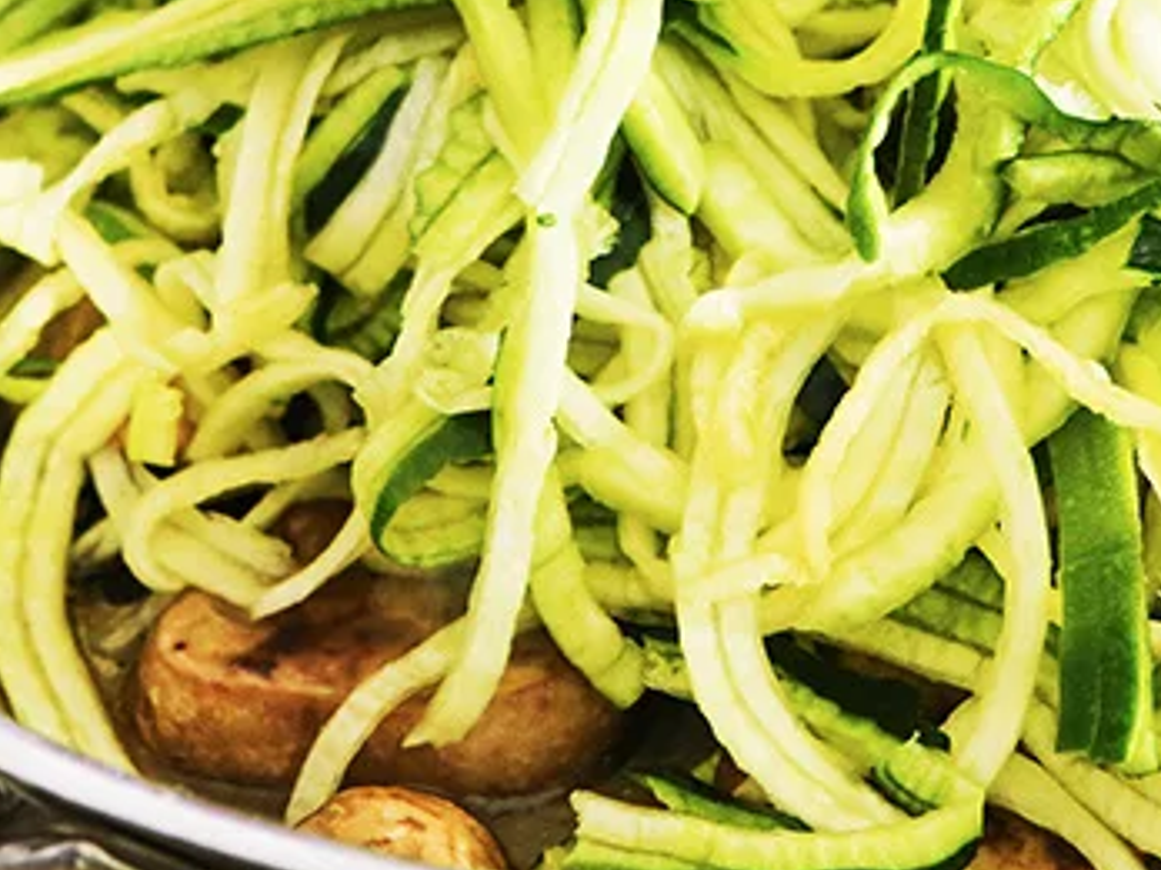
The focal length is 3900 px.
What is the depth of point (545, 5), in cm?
38.9
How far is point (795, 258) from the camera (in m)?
0.385
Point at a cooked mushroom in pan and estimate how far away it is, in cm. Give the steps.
Location: (408, 828)
Endpoints: (318, 808), (502, 851)
Size in the image = √((502 - 318)² + (851 - 808)²) = 189 px
True size ≈ 1.8 cm
Depth = focal length · true size / size in the image = 3900 · 1.8 / 189 = 37.1 cm
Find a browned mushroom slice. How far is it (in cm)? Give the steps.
Location: (315, 668)
Endpoints: (138, 668), (622, 725)
Size in the image = √((622 - 138)² + (725 - 668)²) = 487 px
True size ≈ 4.8 cm
Depth = focal length · true size / size in the image = 3900 · 4.8 / 487 = 38.4 cm
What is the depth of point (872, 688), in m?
0.377
